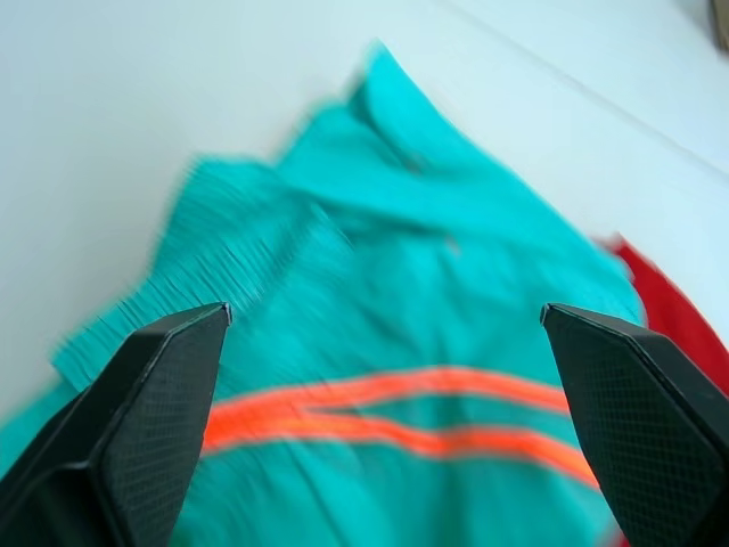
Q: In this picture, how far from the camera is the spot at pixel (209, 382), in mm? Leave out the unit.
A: 92
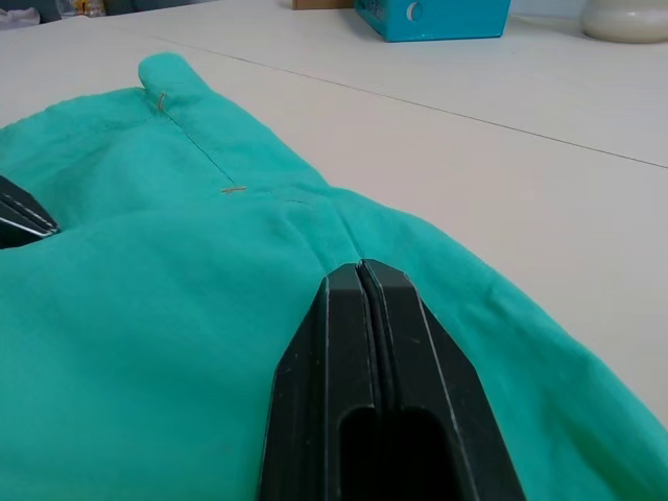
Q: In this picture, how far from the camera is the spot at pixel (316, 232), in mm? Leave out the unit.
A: 114
